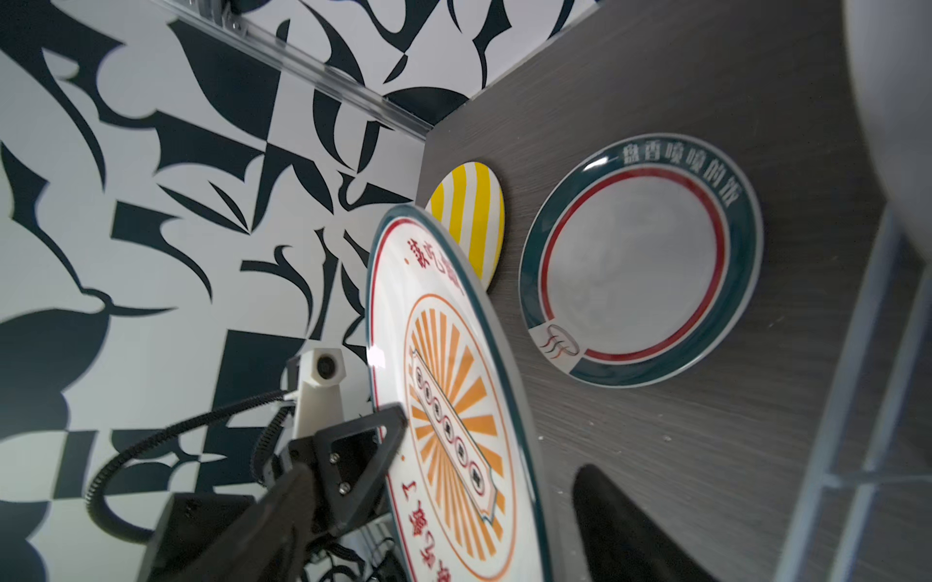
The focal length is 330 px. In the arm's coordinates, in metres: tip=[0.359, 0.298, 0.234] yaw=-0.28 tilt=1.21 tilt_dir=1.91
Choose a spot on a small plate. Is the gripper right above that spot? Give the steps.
Small plate: at (645, 241)
Where the gripper would land: (753, 463)
Gap right in the picture ≈ -0.024 m
Gap up in the picture ≈ 0.159 m
Picture right, in the arm's axes = (cos(yaw), sin(yaw)) = (cos(-0.28), sin(-0.28)) = (0.961, -0.276)
Picture up, in the arm's axes = (-sin(yaw), cos(yaw)) = (0.276, 0.961)
Move = gap right * picture right + gap up * picture up = -0.024 * (0.961, -0.276) + 0.159 * (0.276, 0.961) = (0.021, 0.159) m
Goal = tip + move = (0.359, 0.298) + (0.021, 0.159) = (0.380, 0.457) m
Distance to move = sqrt(0.021^2 + 0.159^2) = 0.160 m
Lined up (within 0.02 m)? 0.160 >= 0.02, so no
